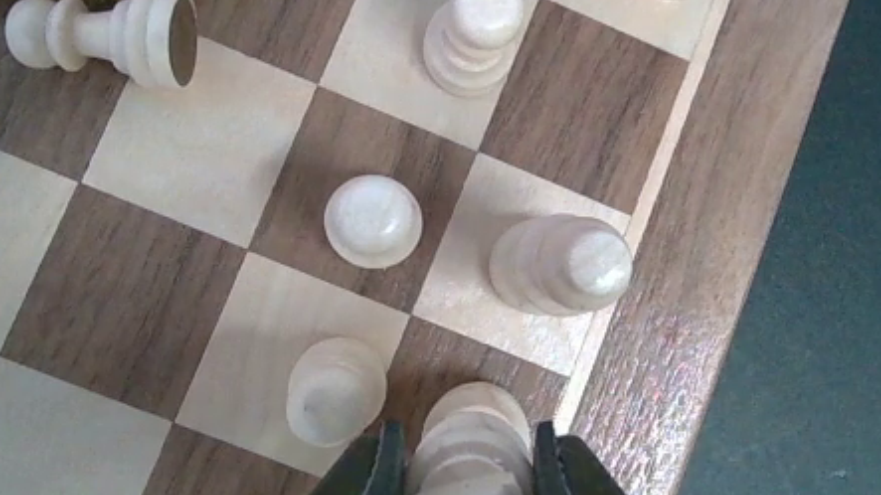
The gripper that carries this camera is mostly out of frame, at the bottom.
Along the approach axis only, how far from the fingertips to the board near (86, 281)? 3.6 centimeters.
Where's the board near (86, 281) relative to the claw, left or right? Left.
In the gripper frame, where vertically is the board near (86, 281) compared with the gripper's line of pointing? Up: 0.5 centimeters.
